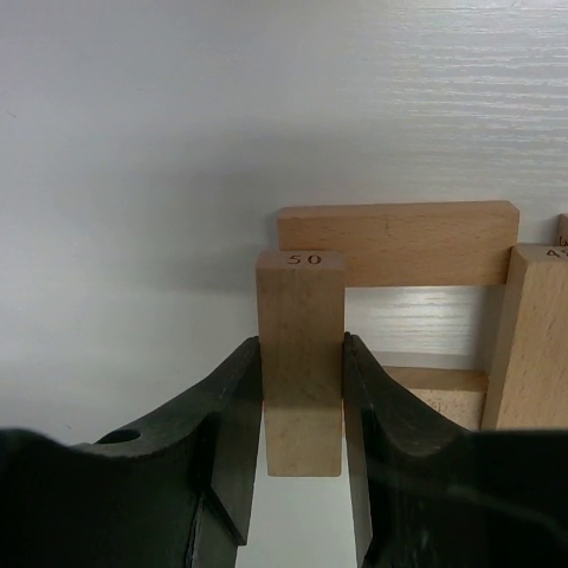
how much do we shift the wrist sideways to center the fingers on the wood block at column 408, row 243
Round it. Answer in a sentence.
Answer: The lateral move that lines the hand up with the wood block at column 408, row 243 is 3 cm right.
After a 1.2 cm push forward along its pointing axis, is the end effector still shy of the wood block at column 408, row 243? True or false?
Answer: True.
